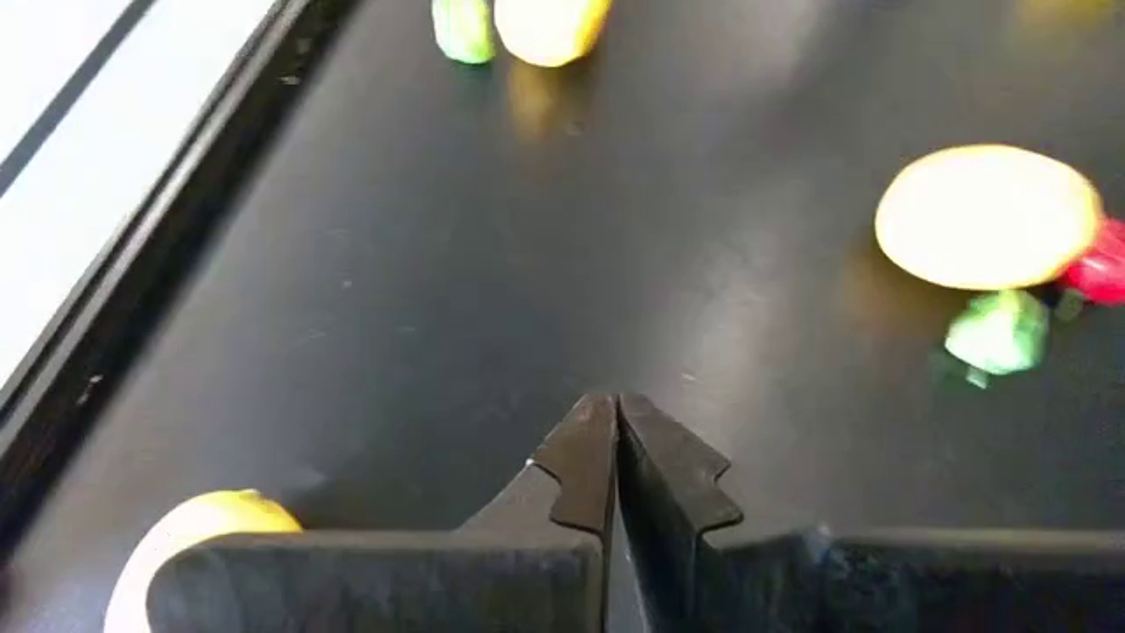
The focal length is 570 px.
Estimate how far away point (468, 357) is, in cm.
25.6
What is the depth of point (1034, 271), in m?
0.221
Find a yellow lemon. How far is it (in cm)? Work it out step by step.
Position in the image: (990, 217)
Edge pixels: (989, 145), (989, 289)
Apparent size = 289 - 145 = 144 px
Real size ≈ 5.7 cm
Distance = focal length × real size / apparent size = 570 × 5.7 / 144 = 22.6 cm
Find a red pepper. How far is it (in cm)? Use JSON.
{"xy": [1095, 273], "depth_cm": 23.6}
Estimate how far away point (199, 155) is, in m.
0.280
